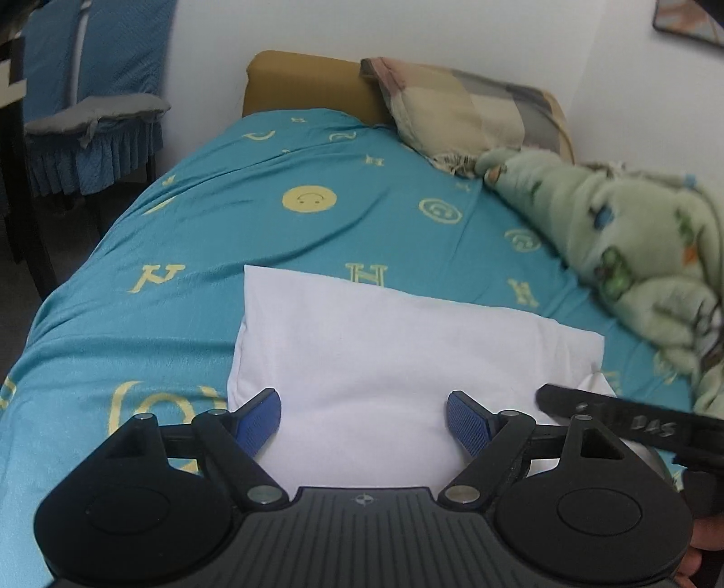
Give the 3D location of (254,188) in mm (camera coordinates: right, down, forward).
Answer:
(-139, -157, 387)

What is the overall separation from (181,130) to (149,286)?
100.5 cm

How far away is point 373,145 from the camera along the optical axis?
2.128 ft

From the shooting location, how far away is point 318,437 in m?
0.14

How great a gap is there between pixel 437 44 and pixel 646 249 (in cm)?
88.8

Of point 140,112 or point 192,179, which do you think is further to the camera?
point 140,112

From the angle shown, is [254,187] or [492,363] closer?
[492,363]

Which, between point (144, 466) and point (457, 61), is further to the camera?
point (457, 61)

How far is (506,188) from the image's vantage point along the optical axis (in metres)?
0.61

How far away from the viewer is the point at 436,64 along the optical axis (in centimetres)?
83.3

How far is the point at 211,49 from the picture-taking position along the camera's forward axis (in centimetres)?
72.6

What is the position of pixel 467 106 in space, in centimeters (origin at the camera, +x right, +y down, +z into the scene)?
(26.1, -53.4, 71.7)

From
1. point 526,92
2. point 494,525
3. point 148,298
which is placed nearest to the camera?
point 494,525

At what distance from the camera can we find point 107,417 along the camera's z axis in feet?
0.48

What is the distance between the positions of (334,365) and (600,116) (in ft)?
4.14

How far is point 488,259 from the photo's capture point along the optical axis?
0.40 meters

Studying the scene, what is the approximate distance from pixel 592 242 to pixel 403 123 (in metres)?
0.51

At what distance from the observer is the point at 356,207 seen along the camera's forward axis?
1.341 feet

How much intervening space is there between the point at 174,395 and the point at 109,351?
6.5 centimetres

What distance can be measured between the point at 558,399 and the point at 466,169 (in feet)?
2.21

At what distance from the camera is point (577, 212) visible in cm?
44.2

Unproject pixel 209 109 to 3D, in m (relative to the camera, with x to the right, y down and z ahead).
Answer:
(-0.512, -0.668, 0.866)

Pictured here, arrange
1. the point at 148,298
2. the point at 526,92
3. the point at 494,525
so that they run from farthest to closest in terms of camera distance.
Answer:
the point at 526,92 → the point at 148,298 → the point at 494,525
